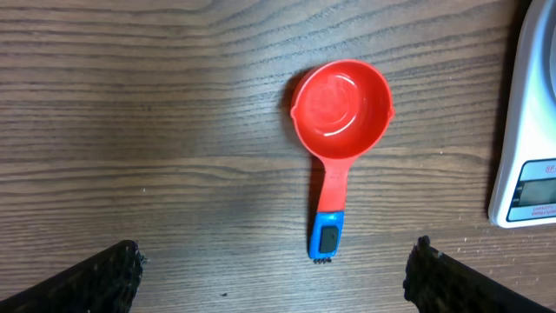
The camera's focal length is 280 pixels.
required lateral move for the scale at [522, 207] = right
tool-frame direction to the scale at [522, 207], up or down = down
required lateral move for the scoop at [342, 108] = right
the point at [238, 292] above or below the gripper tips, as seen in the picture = below
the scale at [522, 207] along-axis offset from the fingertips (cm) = 12
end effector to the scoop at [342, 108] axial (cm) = 13
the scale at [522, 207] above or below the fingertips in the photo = above
